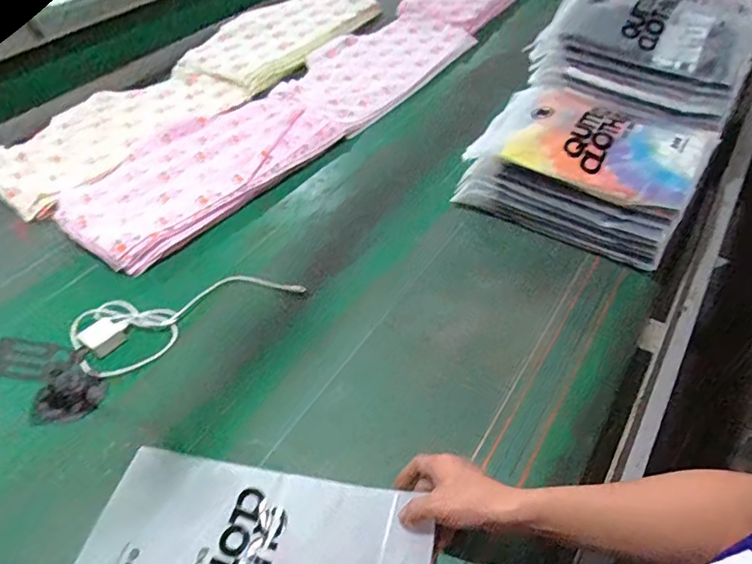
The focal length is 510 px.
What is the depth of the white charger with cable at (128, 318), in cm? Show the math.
Edge pixels: (83, 372), (296, 284)
True size: about 33.3 cm
Size in the image = sqrt((296 - 83)^2 + (372 - 284)^2) = 230 px
Distance = focal length * true size / size in the image = 510 * 33.3 / 230 = 73.8 cm
